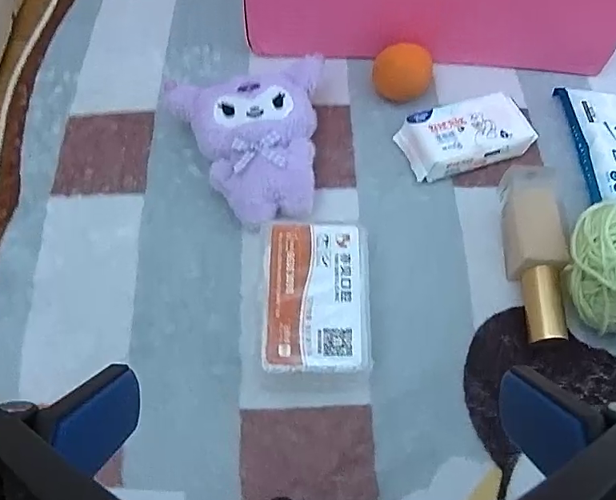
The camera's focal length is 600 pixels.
The depth at the short-pile woven rug at pixel (181, 236) is 36.7 cm.
The matt pink cardboard box at pixel (437, 4) is more remote from the camera than the glossy plastic-wrapped orange packet at pixel (318, 300) by 6.4 cm.
Of pixel (95, 403) and the shiny gold metallic cap at pixel (541, 300), the more distant from the viewpoint is the shiny gold metallic cap at pixel (541, 300).
In terms of distance to the camera, between pixel (9, 438) and the fuzzy purple plush toy at pixel (257, 140) the larger belongs to the fuzzy purple plush toy at pixel (257, 140).
Along the camera's viewing axis, pixel (130, 117) is 40.8 cm out.
